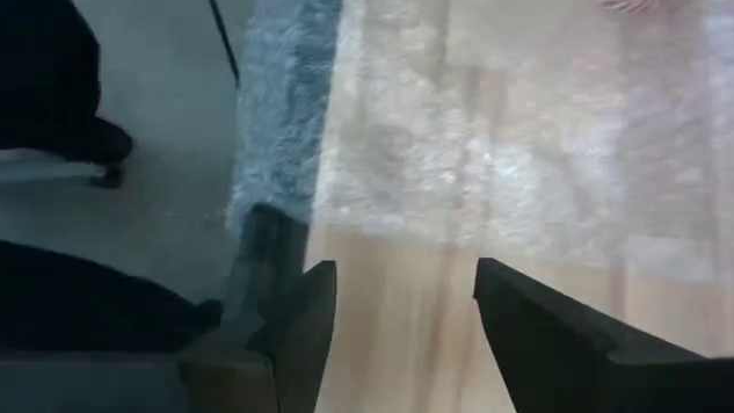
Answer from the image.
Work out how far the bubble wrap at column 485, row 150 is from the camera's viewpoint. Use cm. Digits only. 17.4
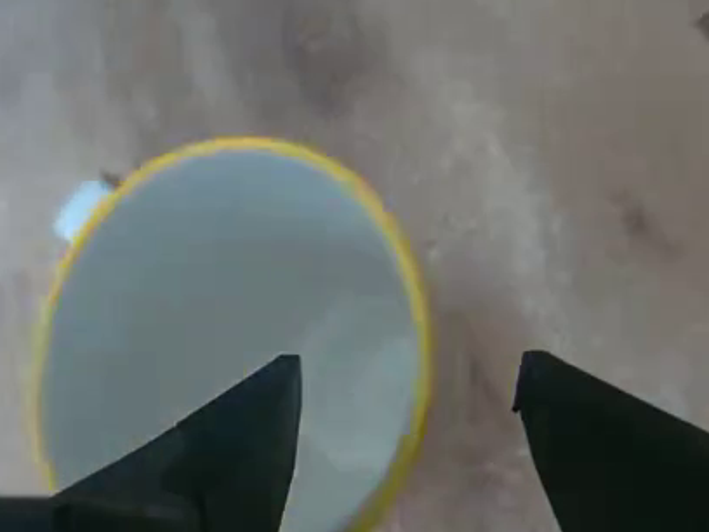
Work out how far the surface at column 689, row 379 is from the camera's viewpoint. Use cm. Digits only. 16.7
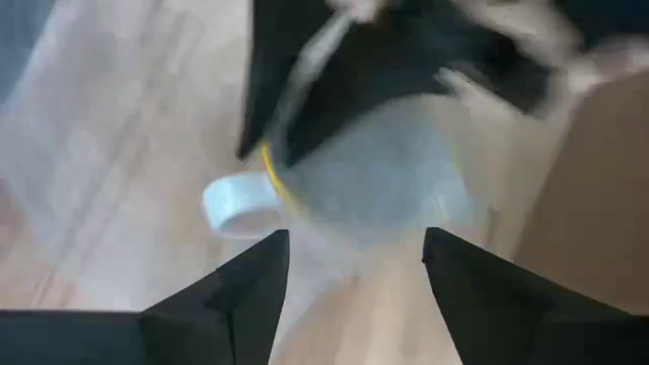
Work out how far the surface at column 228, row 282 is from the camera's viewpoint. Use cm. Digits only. 6.7
